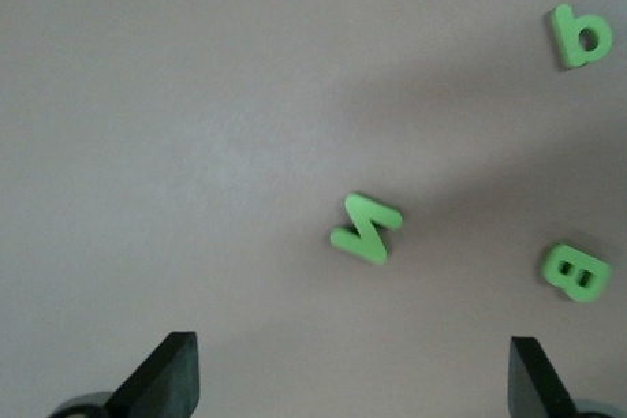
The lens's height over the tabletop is 298 millimeters.
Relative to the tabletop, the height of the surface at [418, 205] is 0 millimeters.
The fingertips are 141 millimeters off the tabletop.
